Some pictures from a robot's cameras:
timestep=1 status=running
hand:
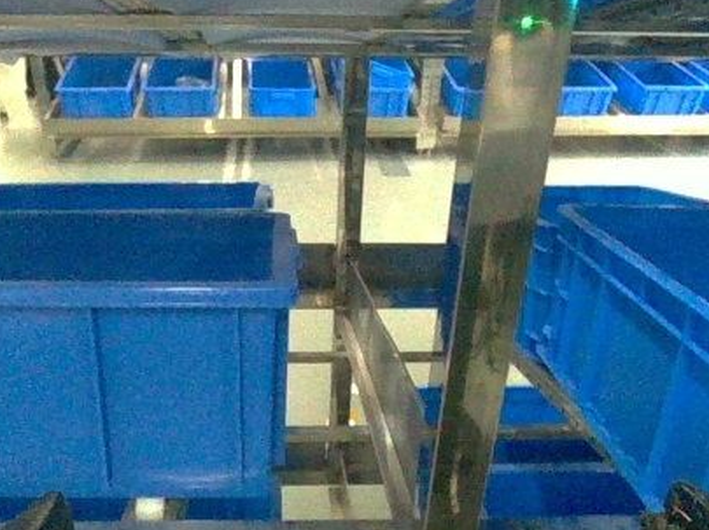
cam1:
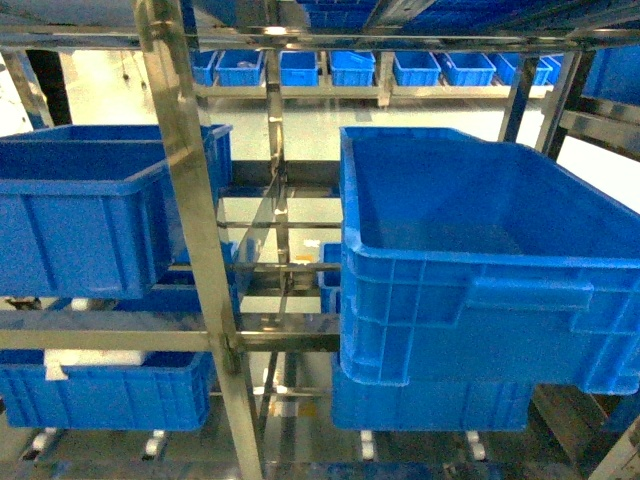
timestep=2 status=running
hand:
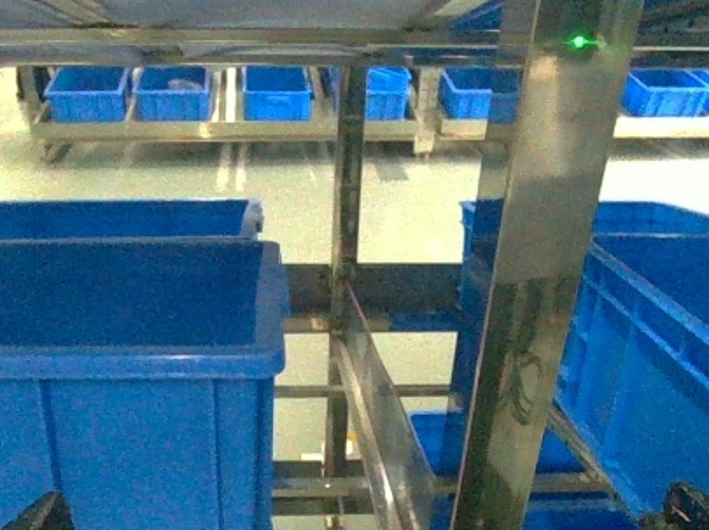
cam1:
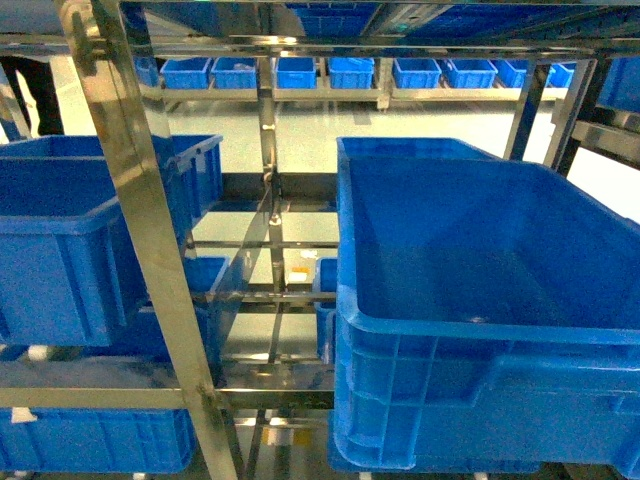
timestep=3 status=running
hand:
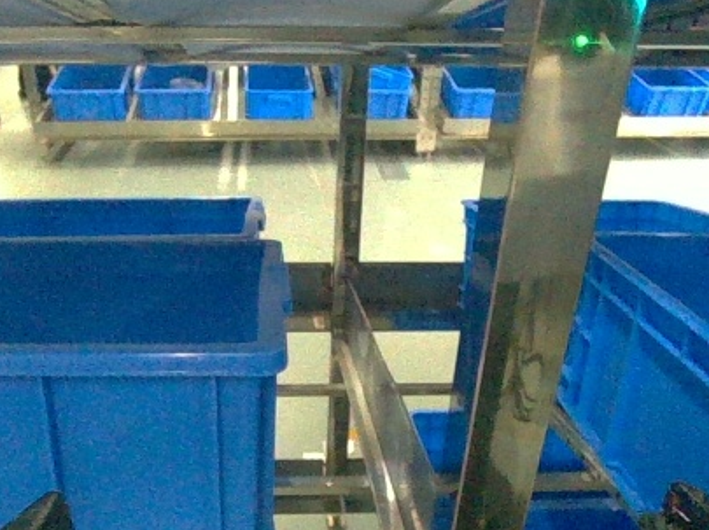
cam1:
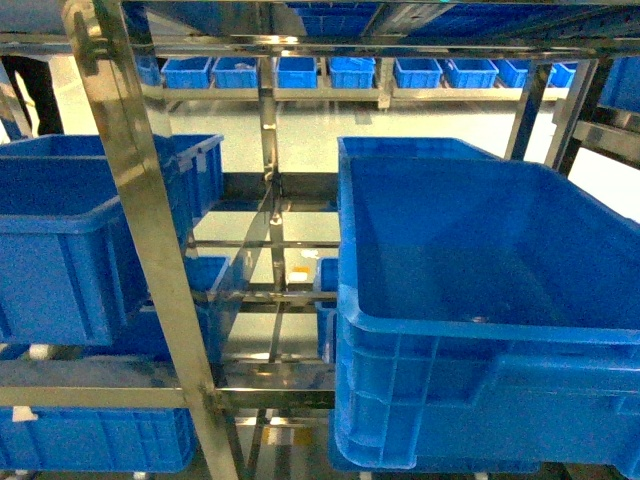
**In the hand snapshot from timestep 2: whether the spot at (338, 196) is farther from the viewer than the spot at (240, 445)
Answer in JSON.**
{"result": true}

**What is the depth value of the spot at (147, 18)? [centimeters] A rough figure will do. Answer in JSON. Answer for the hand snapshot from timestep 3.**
{"result_cm": 50}

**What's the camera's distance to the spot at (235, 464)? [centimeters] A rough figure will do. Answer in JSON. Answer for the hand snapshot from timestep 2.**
{"result_cm": 42}

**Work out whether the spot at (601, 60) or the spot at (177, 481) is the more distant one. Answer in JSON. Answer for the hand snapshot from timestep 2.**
{"result": "spot at (177, 481)"}

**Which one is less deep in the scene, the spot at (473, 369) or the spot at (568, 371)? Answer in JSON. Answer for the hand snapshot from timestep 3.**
{"result": "spot at (473, 369)"}

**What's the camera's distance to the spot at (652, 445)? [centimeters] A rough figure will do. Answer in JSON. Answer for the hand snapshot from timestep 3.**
{"result_cm": 51}

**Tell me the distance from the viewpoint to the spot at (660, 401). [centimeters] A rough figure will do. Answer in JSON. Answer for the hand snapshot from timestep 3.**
{"result_cm": 51}

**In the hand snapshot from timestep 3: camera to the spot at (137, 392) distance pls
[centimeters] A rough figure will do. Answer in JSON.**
{"result_cm": 40}

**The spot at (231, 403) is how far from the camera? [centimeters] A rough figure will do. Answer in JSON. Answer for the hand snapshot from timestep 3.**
{"result_cm": 41}

